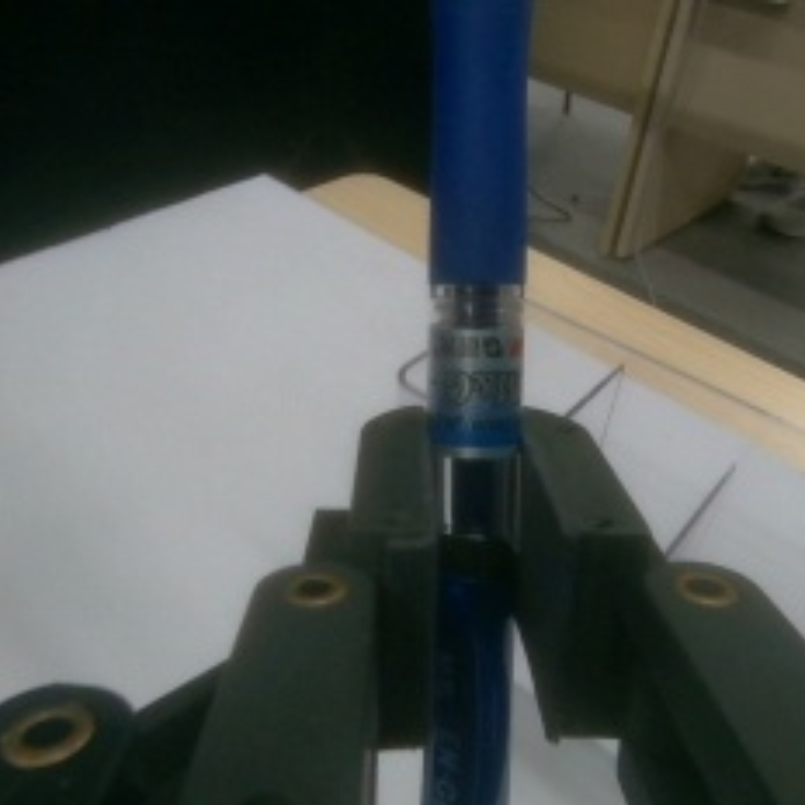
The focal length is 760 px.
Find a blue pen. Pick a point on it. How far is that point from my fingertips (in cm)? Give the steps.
Where the fingertips would meet: pixel (460, 460), depth ≈ 11.2 cm
Blue pen: pixel (470, 248), depth ≈ 8.9 cm
Forward = object depth - fingertip depth = 8.9 - 11.2 = -2.3 cm
Right of the fingertips ≈ -0.1 cm
Down from the fingertips ≈ -2.6 cm
Total distance = √(forward² + right² + down²) = √((-2.3)² + (-0.1)² + (-2.6)²) = 3.5 cm
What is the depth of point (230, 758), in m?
0.050
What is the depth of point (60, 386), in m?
0.356
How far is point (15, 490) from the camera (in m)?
0.306
